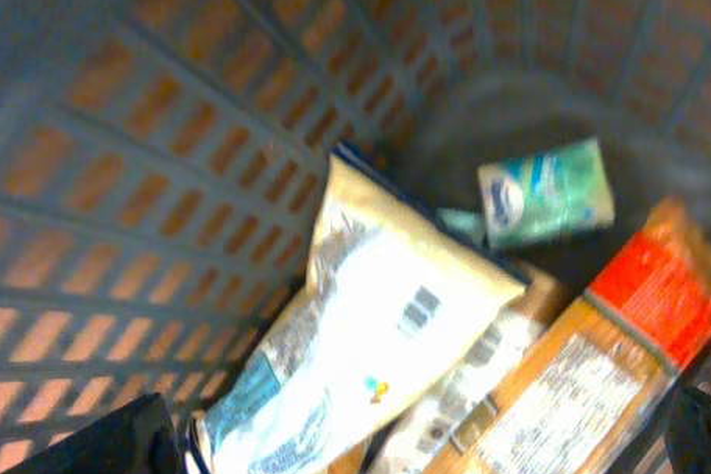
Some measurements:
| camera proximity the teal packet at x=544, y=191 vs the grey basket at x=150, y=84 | grey basket |
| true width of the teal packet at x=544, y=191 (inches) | 3 |
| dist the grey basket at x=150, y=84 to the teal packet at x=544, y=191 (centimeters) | 21 |
